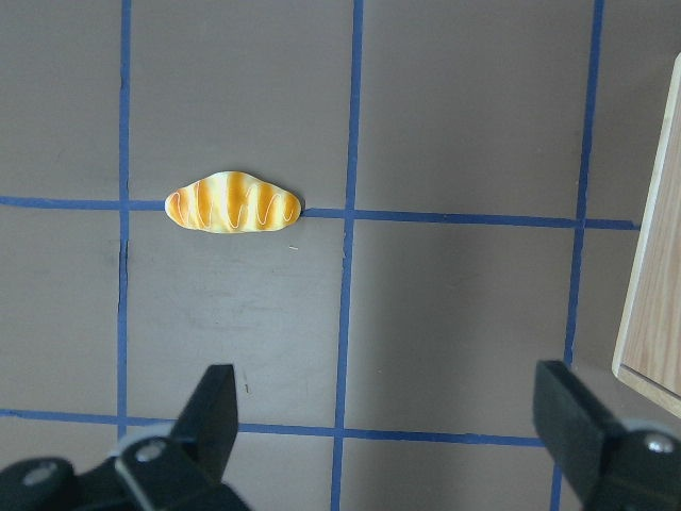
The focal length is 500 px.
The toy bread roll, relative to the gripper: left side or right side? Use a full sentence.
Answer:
From the hand's current position, the toy bread roll is to the left.
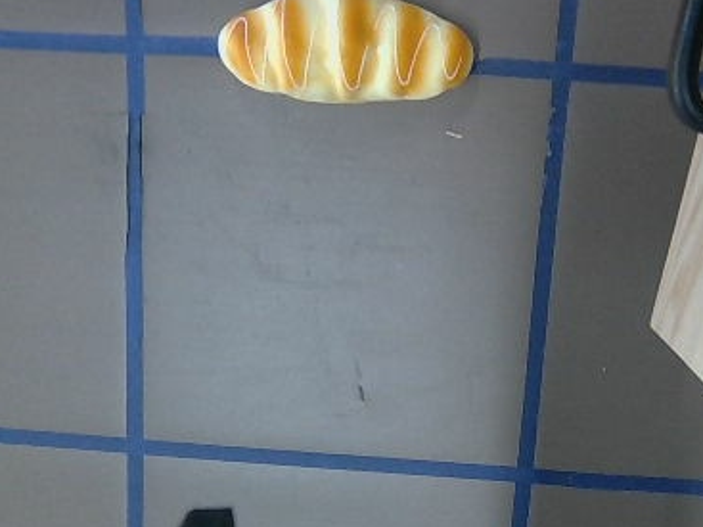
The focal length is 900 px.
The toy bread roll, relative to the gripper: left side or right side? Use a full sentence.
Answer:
From the hand's current position, the toy bread roll is to the left.
